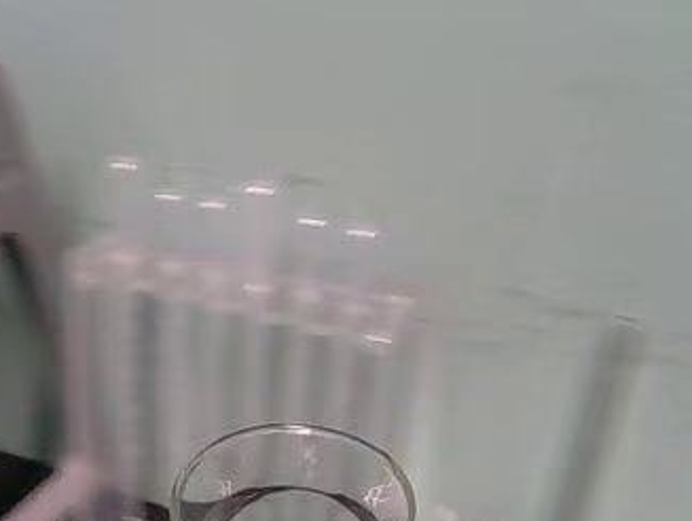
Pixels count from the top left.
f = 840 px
Query: If I'm looking through this camera, how far away is the point at (428, 452)?
Options: 43.1 cm | 28.9 cm
Result: 43.1 cm
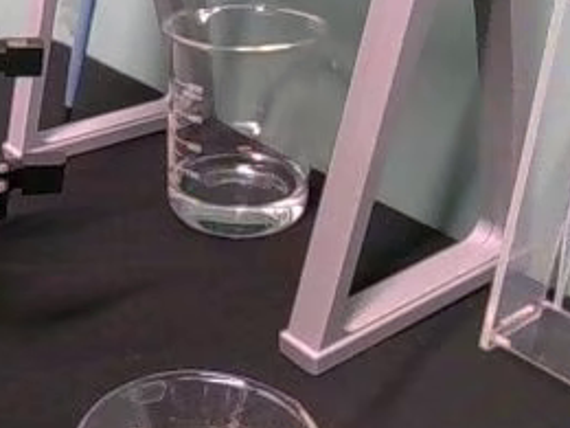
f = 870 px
Query: If I'm looking through this camera, how far away is the point at (540, 205)?
Options: 19.4 cm | 9.0 cm | 41.7 cm | 4.2 cm
Result: 41.7 cm
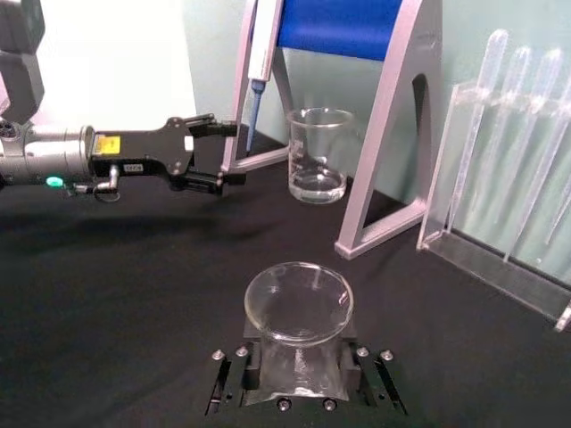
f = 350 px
Query: If I'm looking through this camera, how far away is the point at (361, 324)?
Options: 32.1 cm | 55.1 cm
Result: 32.1 cm
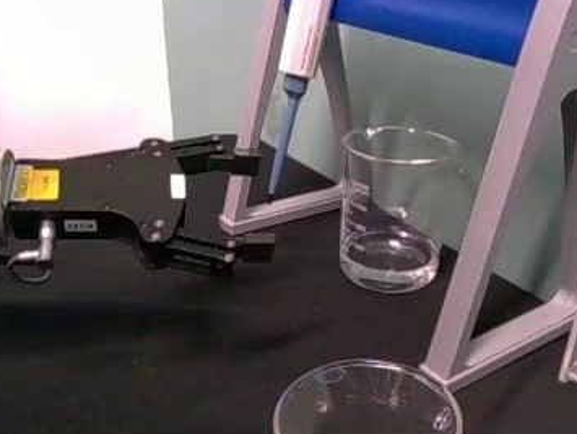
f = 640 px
Query: If I'm looking through this camera, how far away is the point at (335, 33)?
Options: 58.2 cm | 32.1 cm
Result: 58.2 cm
